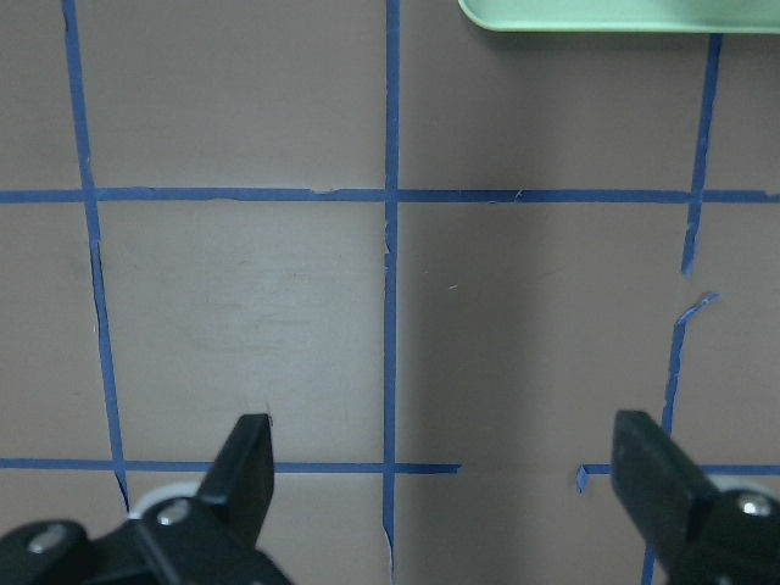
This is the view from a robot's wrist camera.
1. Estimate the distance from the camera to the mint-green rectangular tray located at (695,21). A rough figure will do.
41 cm
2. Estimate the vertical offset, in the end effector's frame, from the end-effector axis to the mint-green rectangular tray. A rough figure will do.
up: 18 cm
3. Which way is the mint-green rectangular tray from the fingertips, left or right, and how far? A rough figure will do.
right: 20 cm
